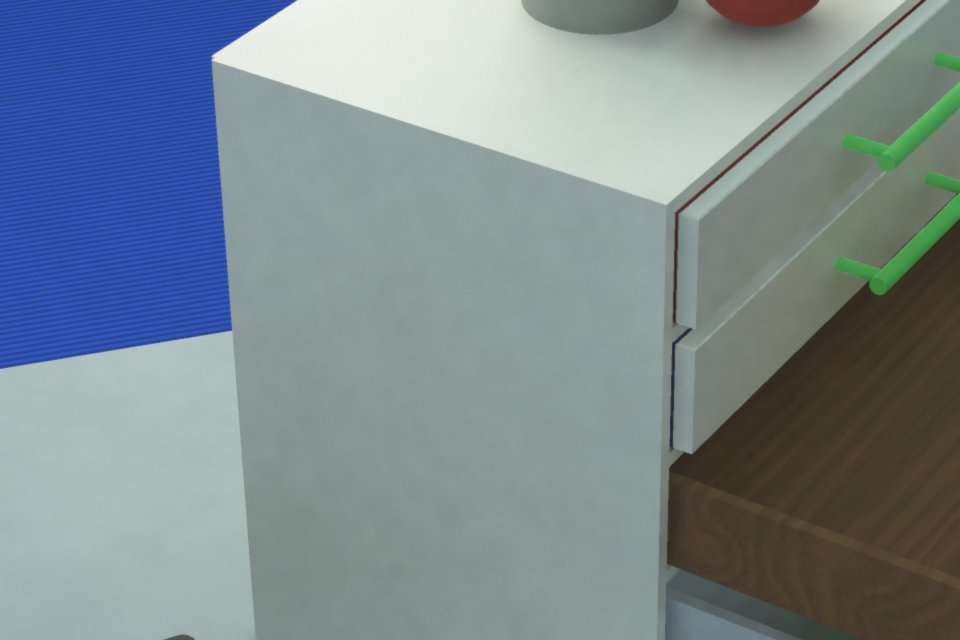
The point at (265, 616): less than 3.6 metres from camera? Answer: Yes.
So how far is the point at (523, 520) from the point at (68, 575)? Roughly is fine. Answer: 0.4 metres.
So which is further, the point at (18, 407) or the point at (249, 37)? Answer: The point at (18, 407).
Report the depth value at the point at (68, 575). Roughly is fine. Answer: 1.9 metres.
Give me the depth of the point at (523, 520). Roughly is fine. Answer: 1.6 metres.
How far back from the lens is the point at (926, 549)? Roughly is fine. Answer: 1.6 metres.
So how far away from us is the point at (346, 491) in this picture? Roughly is fine. Answer: 1.7 metres.
